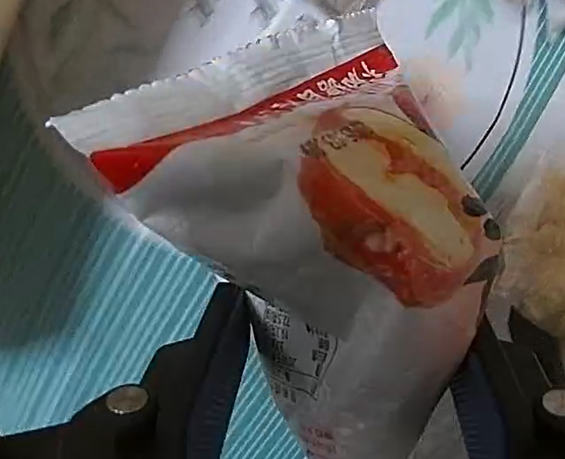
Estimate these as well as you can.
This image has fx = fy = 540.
more distant: the point at (523, 307) or the point at (375, 416): point at (523, 307)
larger camera distance the point at (1, 370) or the point at (471, 317): point at (1, 370)
the point at (292, 347) z-depth (inches): 4
the point at (292, 347) / the point at (43, 357) distance (inches): 6
Euclidean the point at (1, 370)–the point at (481, 427) (inches): 8
estimated depth of the point at (43, 357) (inches): 8
distance from camera to the point at (481, 427) (inches): 3
